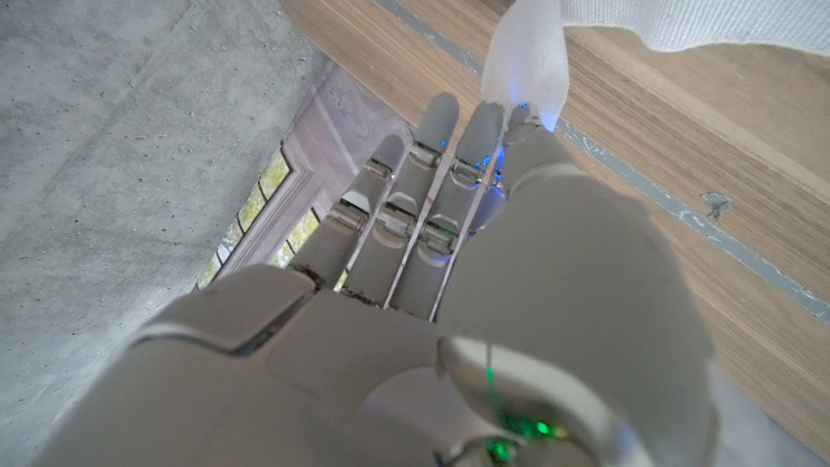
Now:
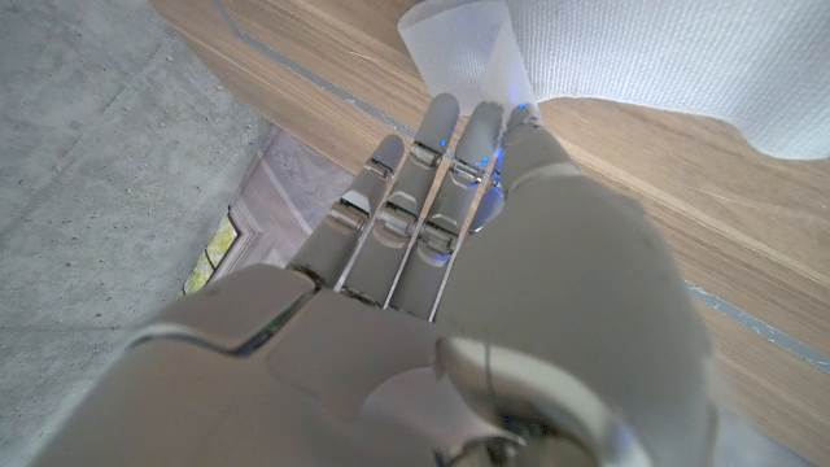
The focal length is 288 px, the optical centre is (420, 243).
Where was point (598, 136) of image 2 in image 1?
[751, 100]
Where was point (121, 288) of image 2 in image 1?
[183, 208]
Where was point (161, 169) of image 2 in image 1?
[221, 95]
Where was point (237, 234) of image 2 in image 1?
[289, 170]
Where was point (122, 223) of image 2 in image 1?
[185, 146]
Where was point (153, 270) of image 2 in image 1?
[210, 195]
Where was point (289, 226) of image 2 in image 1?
[340, 168]
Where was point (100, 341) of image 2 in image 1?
[165, 254]
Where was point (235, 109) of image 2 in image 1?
[292, 38]
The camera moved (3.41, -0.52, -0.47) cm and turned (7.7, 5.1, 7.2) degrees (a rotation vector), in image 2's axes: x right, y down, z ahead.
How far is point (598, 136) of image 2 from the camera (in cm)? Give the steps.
Same point in image 1: (751, 100)
Lens distortion: small, but non-square pixels can throw off triangulation
Depth ≈ 15.7 cm
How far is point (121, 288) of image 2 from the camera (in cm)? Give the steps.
Same point in image 1: (183, 208)
Lens distortion: small
Corrected for the turn = (183, 208) rotated by (-7.7, -5.1, -7.2) degrees = (136, 280)
Shift in x = 136 − 121 = 15 px
Pixels from centre = 136 − 420 = -284 px
Depth = (focal length × move right − pixels from centre × move ahead) ÷ shift = (288 × 3.41 − (-284) × (-0.47)) ÷ 15 = (982.08 − 133.48) ÷ 15 = 848.6 ÷ 15 = 56.6 cm
